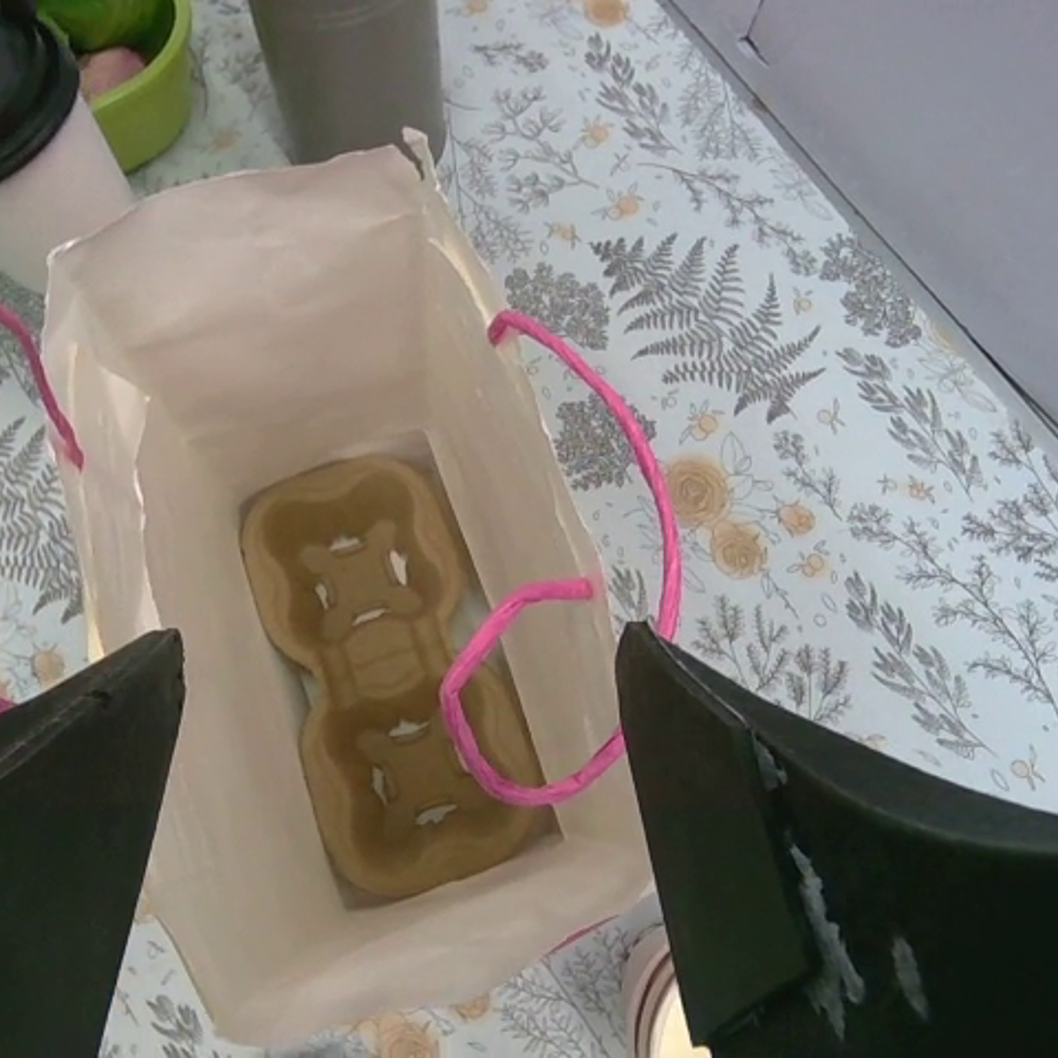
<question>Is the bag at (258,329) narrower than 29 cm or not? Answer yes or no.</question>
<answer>yes</answer>
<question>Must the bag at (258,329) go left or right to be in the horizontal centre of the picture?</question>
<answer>right</answer>
